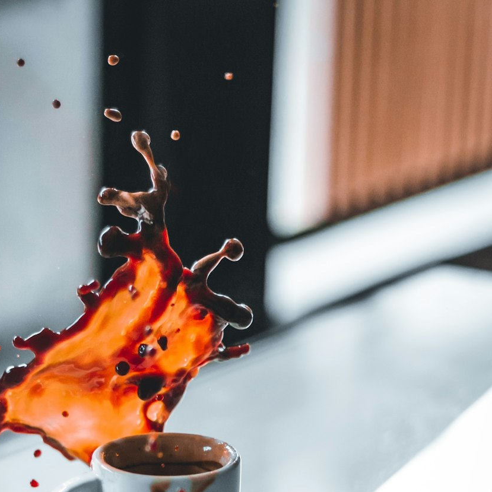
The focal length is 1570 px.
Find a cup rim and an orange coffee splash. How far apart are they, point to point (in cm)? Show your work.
Cup rim: pixel (165, 477), depth ≈ 63.3 cm
Orange coffee splash: pixel (120, 338), depth ≈ 70.6 cm
Difference in the image plane ≈ 6.2 cm
Depth difference = 70.6 − 63.3 = 7.3 cm
Total distance = √(difference in the image plane² + depth difference²) = √(6.2² + 7.3²) = 9.6 cm
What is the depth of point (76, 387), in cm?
70.4
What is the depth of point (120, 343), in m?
0.707
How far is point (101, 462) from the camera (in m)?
0.654
